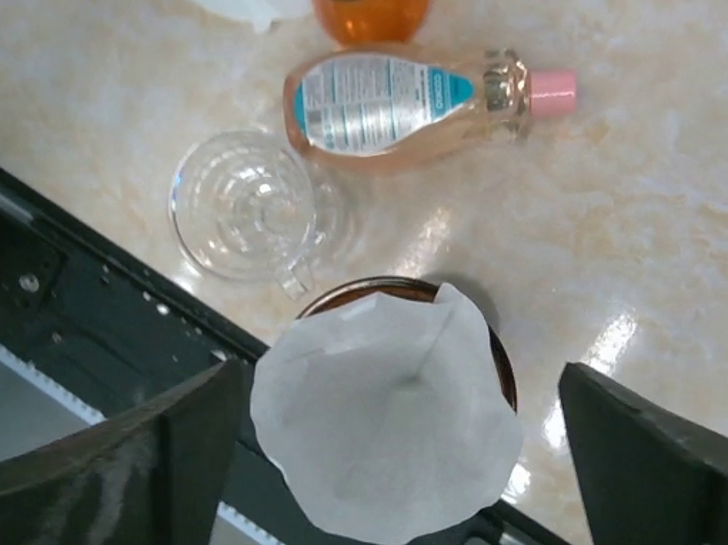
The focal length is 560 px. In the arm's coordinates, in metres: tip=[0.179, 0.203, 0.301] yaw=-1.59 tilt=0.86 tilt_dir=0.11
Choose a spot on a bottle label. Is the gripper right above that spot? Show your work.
Bottle label: at (360, 102)
Spot straight below the gripper: (437, 336)
Offset right in the picture ≈ -0.068 m
Offset up in the picture ≈ 0.148 m
Picture right, in the arm's axes = (cos(yaw), sin(yaw)) = (cos(-1.59), sin(-1.59)) = (-0.019, -1.000)
Picture up, in the arm's axes = (-sin(yaw), cos(yaw)) = (1.000, -0.019)
Move = offset right · picture right + offset up · picture up = -0.068 · (-0.019, -1.000) + 0.148 · (1.000, -0.019) = (0.149, 0.065) m
Goal = tip + move = (0.179, 0.203) + (0.149, 0.065) = (0.328, 0.268) m
Length of the move = √(0.149² + 0.065²) = 0.163 m
Lined up (within 0.02 m)? 0.163 ≥ 0.02, so no
